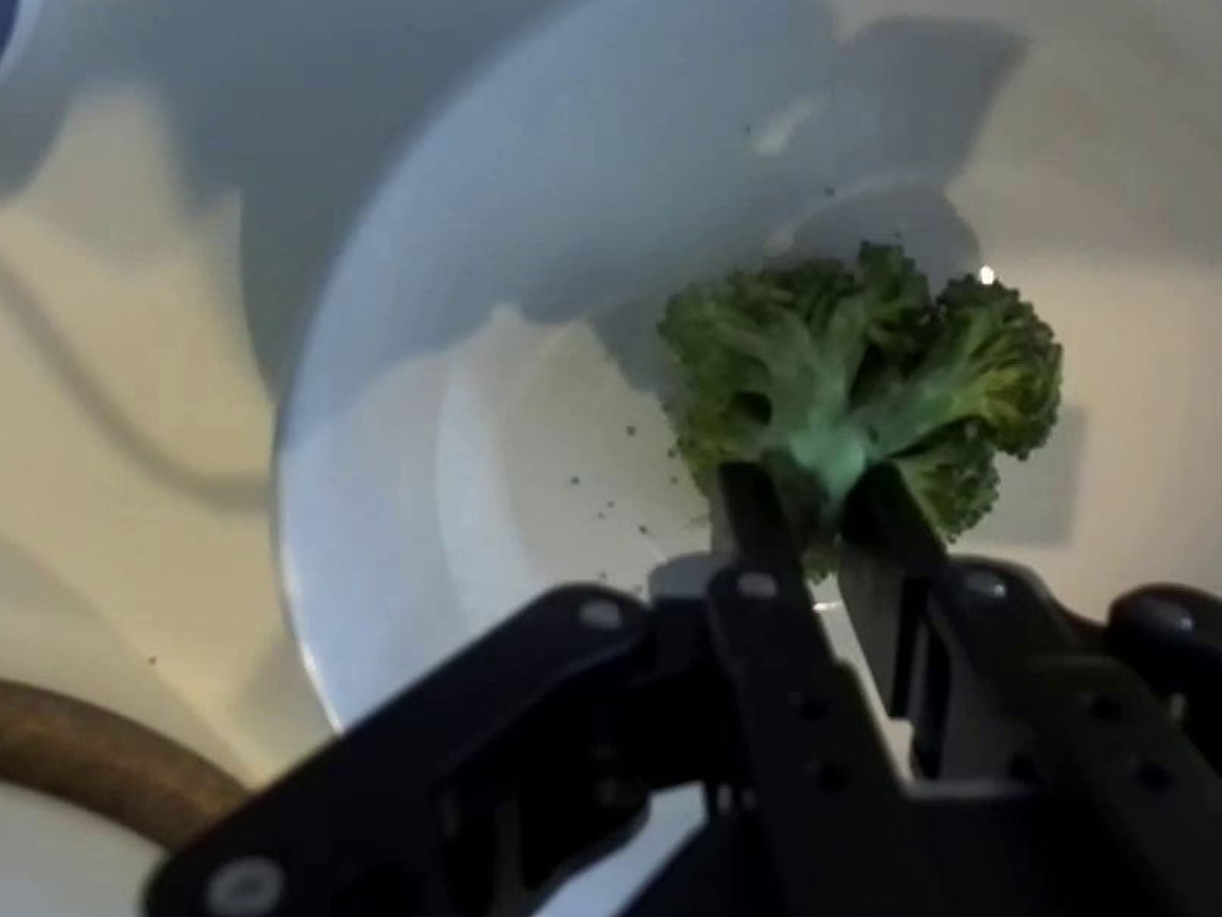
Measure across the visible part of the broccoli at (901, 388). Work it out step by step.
Physical span ≈ 6.4 cm
Endpoints: (679, 453), (1059, 342)
Apparent span = sqrt((1059 - 679)^2 + (453 - 342)^2) = 396 px
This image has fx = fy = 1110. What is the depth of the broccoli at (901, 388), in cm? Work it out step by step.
Distance from the camera = focal length * physical span / apparent span = 1110 * 6.4 / 396 = 17.9 cm
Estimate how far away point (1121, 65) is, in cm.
16.0
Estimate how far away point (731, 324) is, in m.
0.181
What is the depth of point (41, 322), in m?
0.202
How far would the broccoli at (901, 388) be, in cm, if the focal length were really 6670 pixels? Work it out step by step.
Distance from the camera = focal length * physical span / apparent span = 6670 * 6.4 / 396 = 107.8 cm
